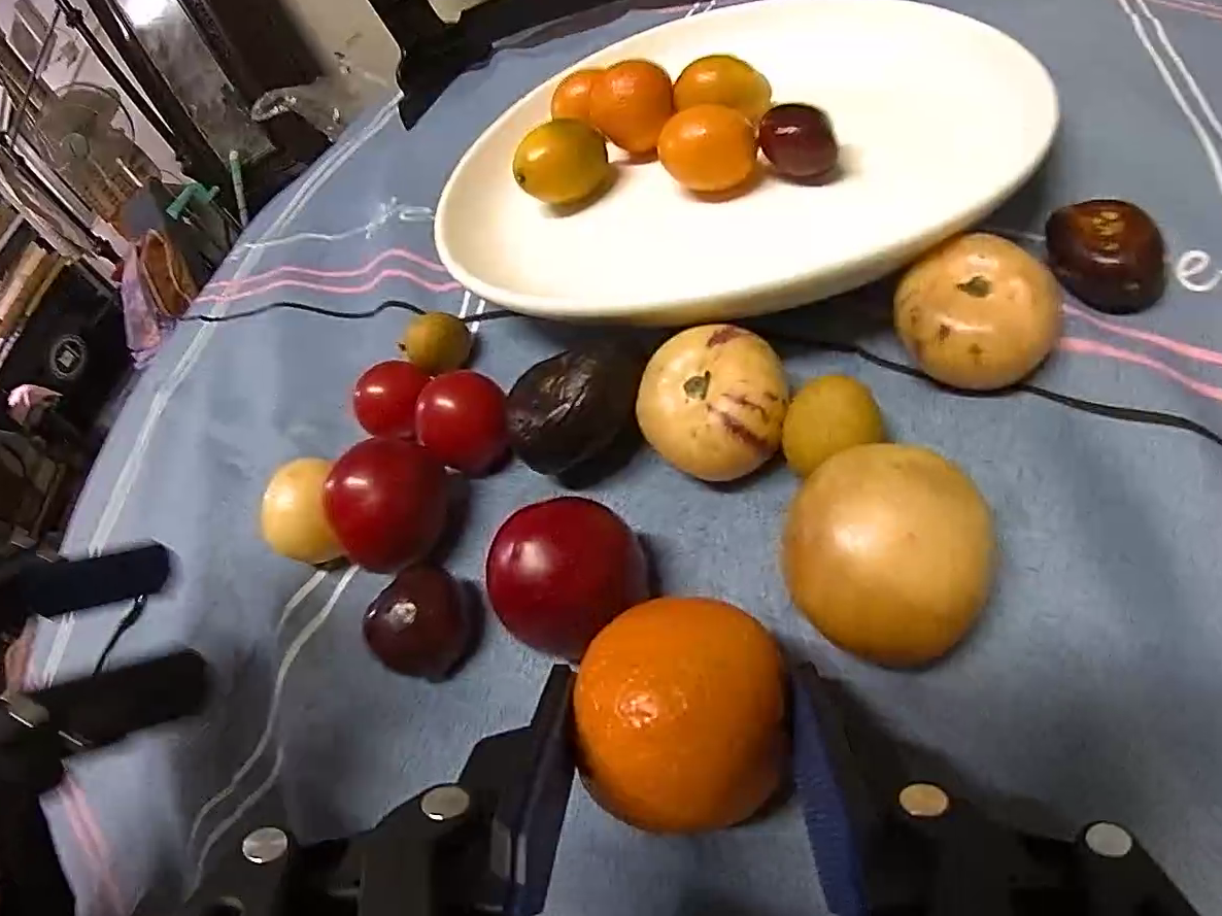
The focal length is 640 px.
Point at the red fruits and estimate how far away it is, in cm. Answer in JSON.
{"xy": [564, 575], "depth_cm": 13.8}
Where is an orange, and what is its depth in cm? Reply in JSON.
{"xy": [681, 713], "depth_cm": 10.0}
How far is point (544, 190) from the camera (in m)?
0.228
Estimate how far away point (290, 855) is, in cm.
6.2
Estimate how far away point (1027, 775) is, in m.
0.110
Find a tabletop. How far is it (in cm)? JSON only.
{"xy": [1158, 673], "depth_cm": 10.8}
